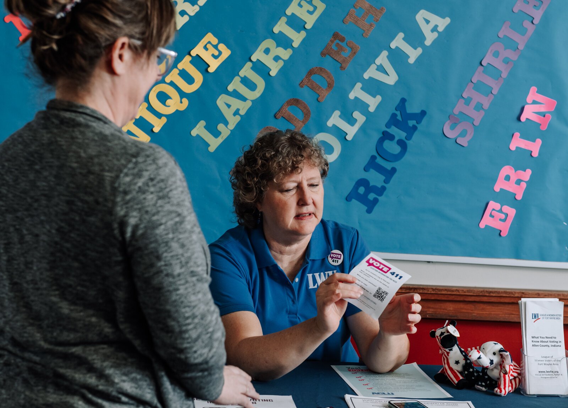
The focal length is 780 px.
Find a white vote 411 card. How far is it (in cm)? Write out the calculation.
Pixel: (376, 284)
Edges: (369, 314), (383, 260)
Apparent span = sqrt((383 - 369)**2 + (314 - 260)**2) = 56 px
Physical span ~ 10.7 cm
Depth = focal length * physical span / apparent span = 780 * 10.7 / 56 = 149.0 cm
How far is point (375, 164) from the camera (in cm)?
221.6
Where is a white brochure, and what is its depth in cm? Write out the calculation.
Pixel: (391, 383)
Edges: (331, 366), (451, 396)
Apparent span = sqrt((451 - 331)**2 + (396 - 366)**2) = 124 px
Physical span ~ 25.0 cm
Depth = focal length * physical span / apparent span = 780 * 25.0 / 124 = 157.3 cm
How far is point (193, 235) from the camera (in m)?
1.013
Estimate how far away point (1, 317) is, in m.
1.035
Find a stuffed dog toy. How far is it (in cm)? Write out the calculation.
Pixel: (453, 358)
Edges: (442, 327), (463, 387)
Apparent span = sqrt((463 - 442)**2 + (387 - 327)**2) = 64 px
Physical span ~ 13.0 cm
Depth = focal length * physical span / apparent span = 780 * 13.0 / 64 = 158.4 cm
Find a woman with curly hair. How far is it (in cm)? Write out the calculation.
Pixel: (296, 269)
Edges: (250, 145), (331, 359)
Apparent span = sqrt((331 - 250)**2 + (359 - 145)**2) = 229 px
Physical span ~ 50.6 cm
Depth = focal length * physical span / apparent span = 780 * 50.6 / 229 = 172.3 cm
